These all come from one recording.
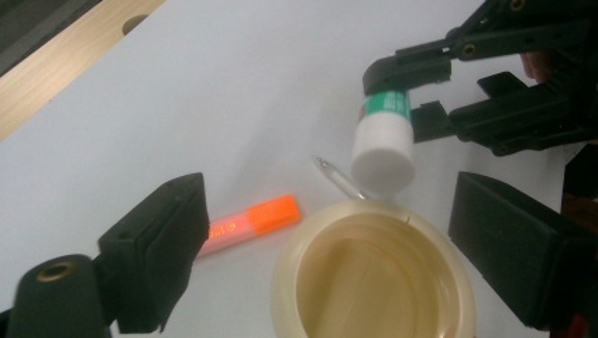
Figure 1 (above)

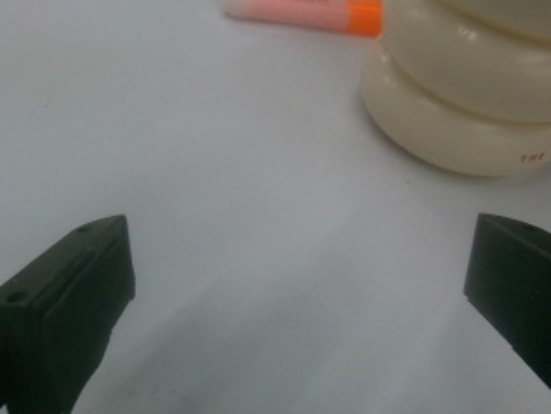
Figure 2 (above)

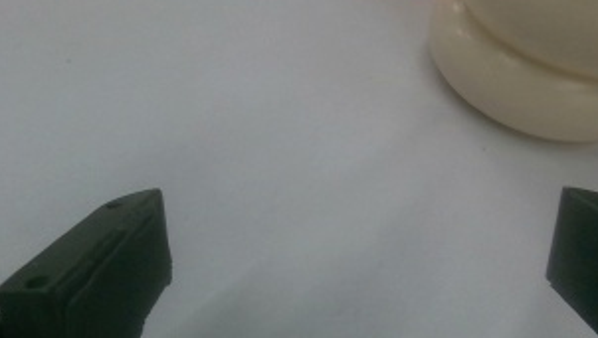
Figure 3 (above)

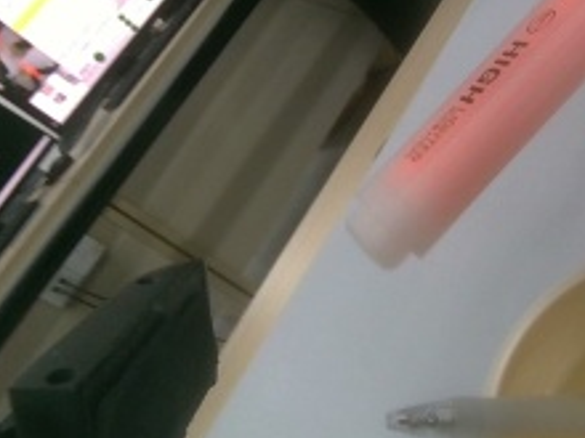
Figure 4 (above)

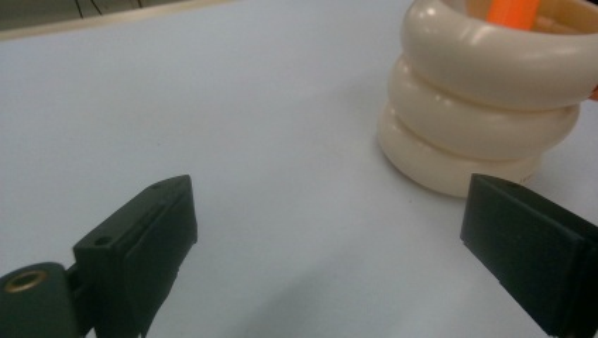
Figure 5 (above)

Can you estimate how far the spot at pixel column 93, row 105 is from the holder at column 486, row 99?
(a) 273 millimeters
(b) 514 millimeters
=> (a)
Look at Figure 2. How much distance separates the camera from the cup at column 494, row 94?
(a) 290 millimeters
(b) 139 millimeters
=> (b)
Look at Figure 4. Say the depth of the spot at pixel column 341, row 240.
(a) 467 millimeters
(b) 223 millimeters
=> (a)
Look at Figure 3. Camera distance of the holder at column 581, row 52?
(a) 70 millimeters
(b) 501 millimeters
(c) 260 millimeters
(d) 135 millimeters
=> (d)
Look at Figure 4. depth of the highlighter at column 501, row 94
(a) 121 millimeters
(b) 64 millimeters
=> (a)
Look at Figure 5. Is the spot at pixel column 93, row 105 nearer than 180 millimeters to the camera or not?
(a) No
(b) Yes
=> (a)
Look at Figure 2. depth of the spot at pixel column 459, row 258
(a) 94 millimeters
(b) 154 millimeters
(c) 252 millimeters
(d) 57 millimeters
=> (b)
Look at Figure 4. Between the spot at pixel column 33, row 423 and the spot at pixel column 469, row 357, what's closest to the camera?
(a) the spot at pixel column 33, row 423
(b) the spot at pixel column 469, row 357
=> (a)
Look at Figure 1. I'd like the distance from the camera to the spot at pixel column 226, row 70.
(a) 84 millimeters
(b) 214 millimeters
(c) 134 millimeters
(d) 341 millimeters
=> (d)
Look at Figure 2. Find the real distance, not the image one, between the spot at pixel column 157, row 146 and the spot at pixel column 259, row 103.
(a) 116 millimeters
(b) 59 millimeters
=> (b)
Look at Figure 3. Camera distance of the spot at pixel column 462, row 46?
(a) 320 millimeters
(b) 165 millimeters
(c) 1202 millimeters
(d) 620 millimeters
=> (b)
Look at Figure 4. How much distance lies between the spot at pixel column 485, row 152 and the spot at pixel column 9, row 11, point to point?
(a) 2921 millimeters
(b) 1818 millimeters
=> (b)
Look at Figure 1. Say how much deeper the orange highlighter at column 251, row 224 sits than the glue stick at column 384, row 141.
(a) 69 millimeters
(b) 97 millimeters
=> (b)
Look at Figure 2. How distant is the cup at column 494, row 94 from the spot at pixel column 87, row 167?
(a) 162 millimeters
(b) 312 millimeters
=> (a)
